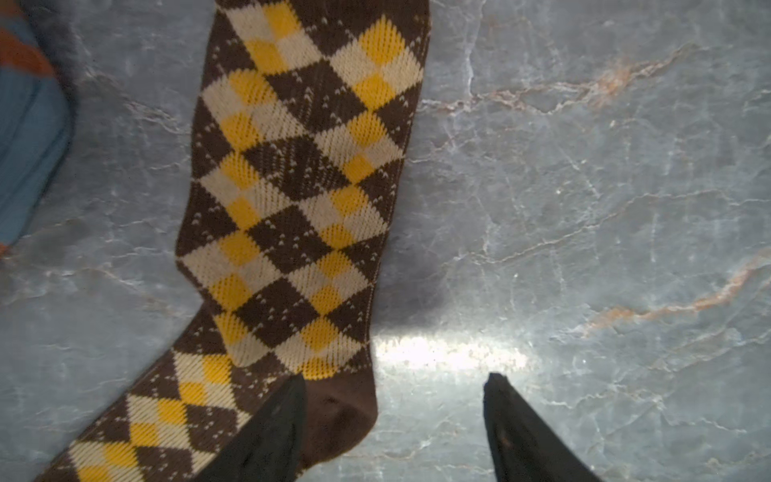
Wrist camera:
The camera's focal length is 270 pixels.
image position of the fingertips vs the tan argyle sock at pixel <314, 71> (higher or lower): lower
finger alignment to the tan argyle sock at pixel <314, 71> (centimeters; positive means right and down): (-2.7, -9.4)
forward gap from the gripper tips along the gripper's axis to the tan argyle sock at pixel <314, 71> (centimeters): 5.1
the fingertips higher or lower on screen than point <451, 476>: higher
